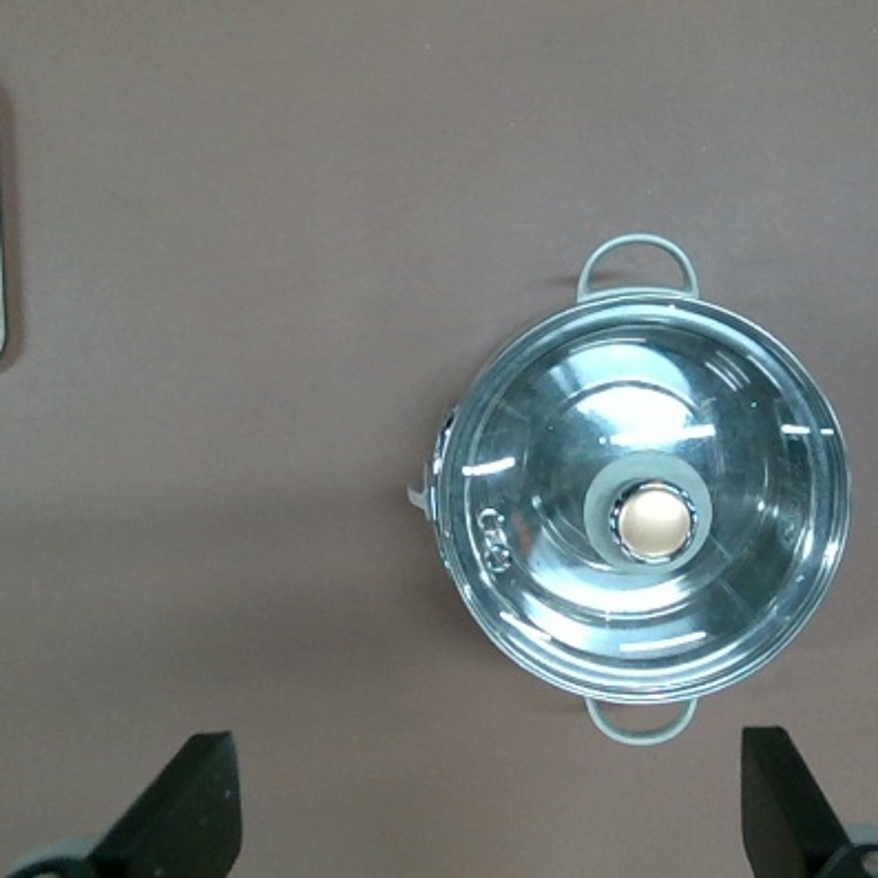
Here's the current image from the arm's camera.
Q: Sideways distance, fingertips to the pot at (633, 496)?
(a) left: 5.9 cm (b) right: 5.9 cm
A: (b)
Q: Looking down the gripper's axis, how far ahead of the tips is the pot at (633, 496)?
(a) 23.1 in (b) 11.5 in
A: (b)
